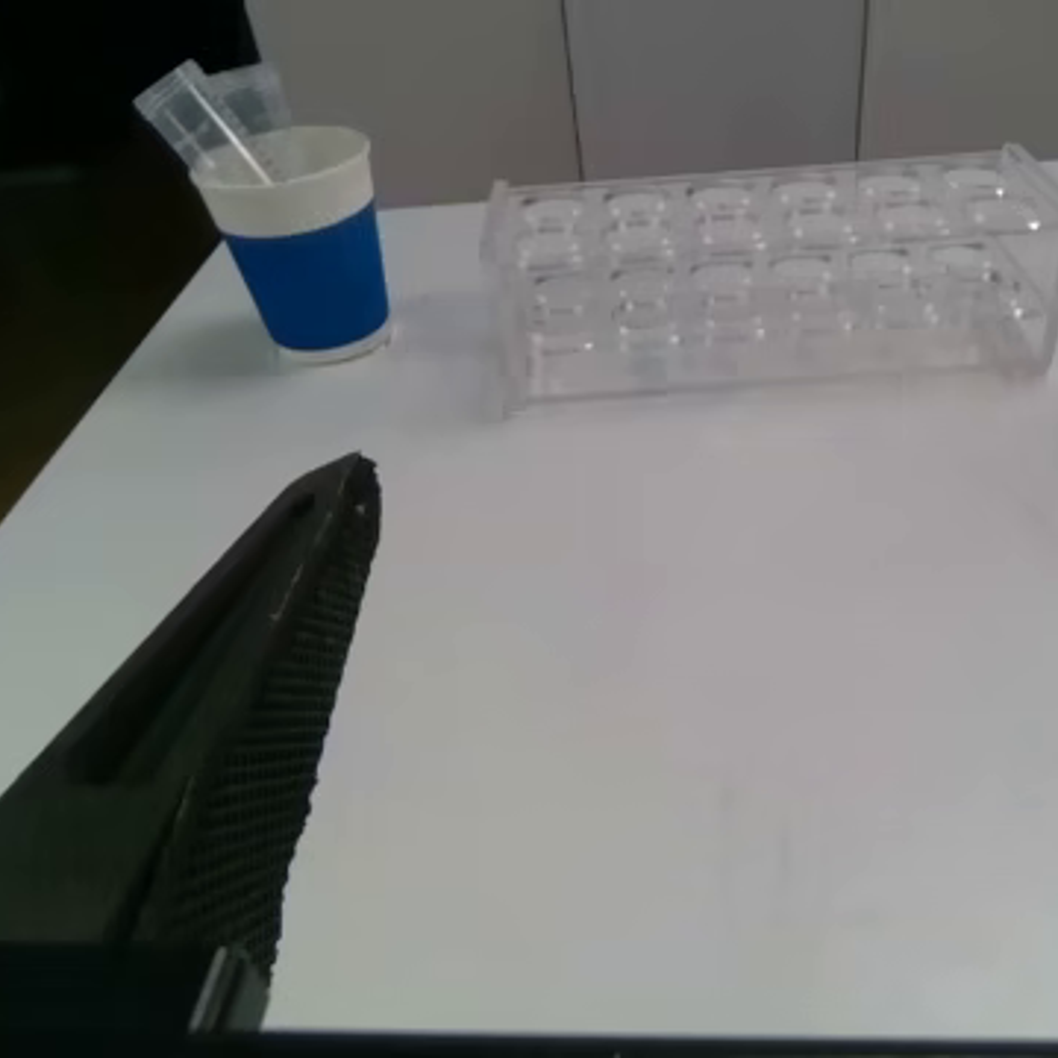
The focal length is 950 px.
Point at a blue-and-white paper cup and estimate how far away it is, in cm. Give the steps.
Position in the image: (298, 224)
Opposite edges: (276, 129), (305, 357)
Apparent size = √((305 - 276)² + (357 - 129)²) = 230 px
Real size ≈ 10.6 cm
Depth = focal length · real size / apparent size = 950 · 10.6 / 230 = 43.8 cm
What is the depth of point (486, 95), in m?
1.246
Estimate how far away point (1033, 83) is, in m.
1.151
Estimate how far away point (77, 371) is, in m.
2.029
